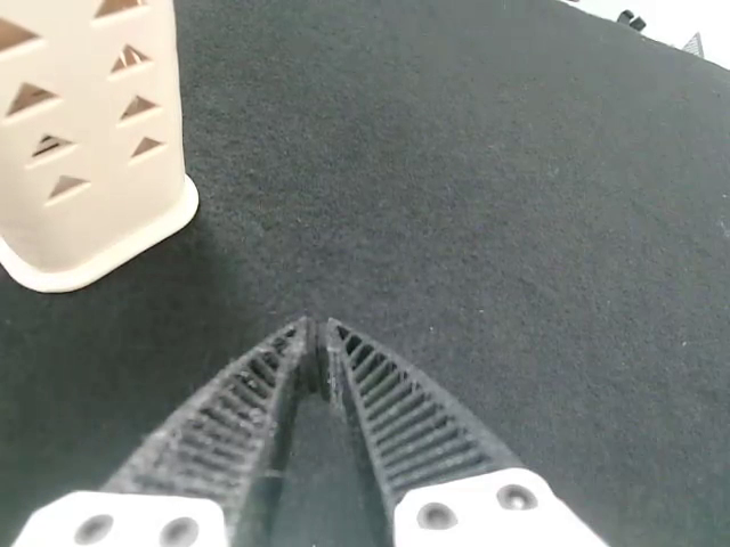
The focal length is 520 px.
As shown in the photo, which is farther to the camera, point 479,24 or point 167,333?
point 479,24

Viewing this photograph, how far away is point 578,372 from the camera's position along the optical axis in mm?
210

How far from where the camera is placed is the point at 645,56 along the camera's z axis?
0.364 meters

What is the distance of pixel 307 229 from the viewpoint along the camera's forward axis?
0.723 ft

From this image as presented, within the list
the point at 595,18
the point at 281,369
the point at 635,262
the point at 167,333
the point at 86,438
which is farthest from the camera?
the point at 595,18

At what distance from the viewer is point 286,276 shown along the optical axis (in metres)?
0.206

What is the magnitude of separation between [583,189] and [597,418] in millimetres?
124

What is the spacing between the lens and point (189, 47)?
267 mm

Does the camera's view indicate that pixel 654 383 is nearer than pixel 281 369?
No

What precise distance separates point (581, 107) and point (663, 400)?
18.0 cm

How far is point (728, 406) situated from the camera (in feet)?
0.710

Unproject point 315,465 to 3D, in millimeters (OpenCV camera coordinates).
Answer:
(-14, 64, 168)

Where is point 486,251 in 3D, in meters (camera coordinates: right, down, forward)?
(0.058, -0.007, 0.235)

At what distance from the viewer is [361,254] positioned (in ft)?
0.719

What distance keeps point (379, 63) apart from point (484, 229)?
0.393 ft

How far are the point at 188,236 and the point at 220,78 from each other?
9.8cm

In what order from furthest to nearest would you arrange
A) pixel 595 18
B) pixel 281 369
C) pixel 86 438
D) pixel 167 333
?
pixel 595 18, pixel 167 333, pixel 86 438, pixel 281 369

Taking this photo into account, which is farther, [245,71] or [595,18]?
[595,18]

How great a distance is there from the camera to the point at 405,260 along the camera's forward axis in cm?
22.2

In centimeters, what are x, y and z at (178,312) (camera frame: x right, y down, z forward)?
(-6.5, 1.7, 18.8)

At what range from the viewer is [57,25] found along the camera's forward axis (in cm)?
12.3

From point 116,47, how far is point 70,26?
0.014 metres

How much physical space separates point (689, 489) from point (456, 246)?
0.419 feet
